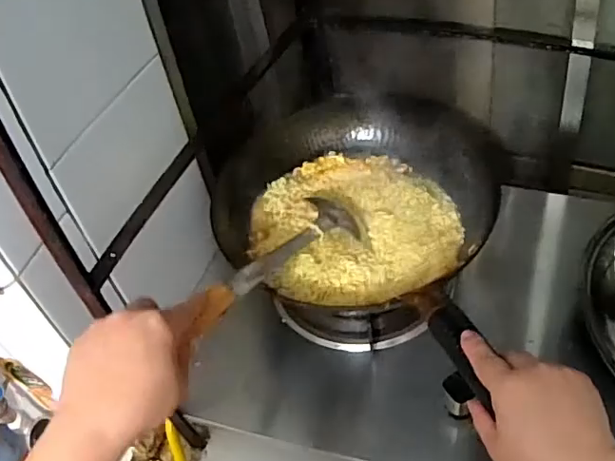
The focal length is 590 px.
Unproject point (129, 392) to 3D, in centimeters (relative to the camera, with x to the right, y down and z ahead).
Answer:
(-10.9, 9.6, 33.5)

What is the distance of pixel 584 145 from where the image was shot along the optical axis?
819 millimetres

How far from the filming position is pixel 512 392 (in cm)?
34.9

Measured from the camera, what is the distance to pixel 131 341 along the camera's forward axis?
35.9 centimetres

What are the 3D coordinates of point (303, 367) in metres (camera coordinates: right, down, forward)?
(-0.007, 0.205, 0.868)

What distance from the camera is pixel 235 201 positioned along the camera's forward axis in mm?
646

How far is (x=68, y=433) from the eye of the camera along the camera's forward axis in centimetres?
31.1

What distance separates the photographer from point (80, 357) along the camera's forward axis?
35.3 cm

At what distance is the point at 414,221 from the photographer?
64.4 centimetres

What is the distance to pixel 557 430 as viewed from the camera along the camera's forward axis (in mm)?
324

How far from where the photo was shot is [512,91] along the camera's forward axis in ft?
2.57
